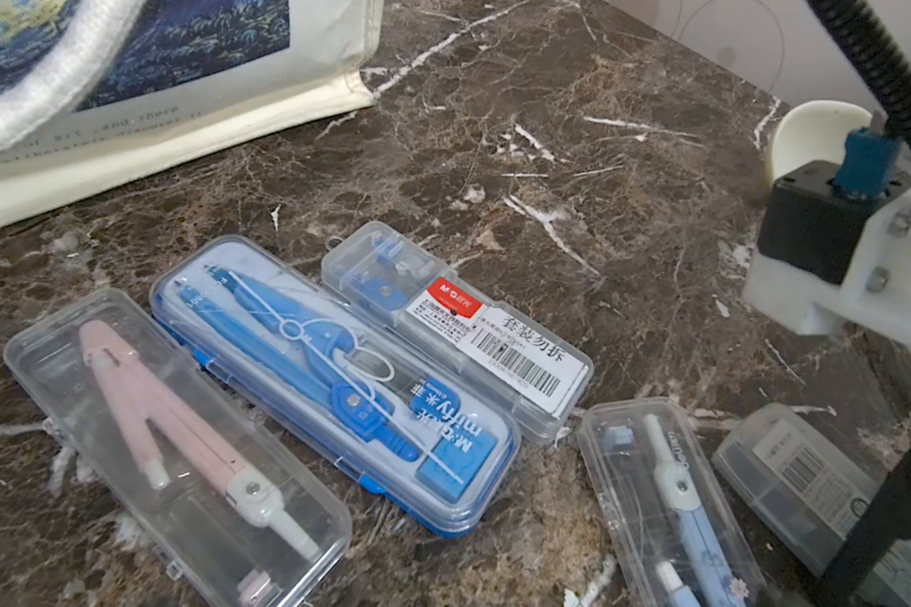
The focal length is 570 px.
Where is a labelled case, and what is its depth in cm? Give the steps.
Pixel: (402, 424)
Opposite edges: (169, 273), (497, 488)
Apparent span = sqrt((497 - 169)^2 + (488 - 273)^2) = 392 px
Actual span ≈ 15.6 cm
Distance = focal length * actual span / apparent span = 570 * 15.6 / 392 = 22.7 cm
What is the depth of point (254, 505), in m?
0.186
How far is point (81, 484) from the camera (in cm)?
19.2
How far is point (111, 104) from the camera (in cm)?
23.4
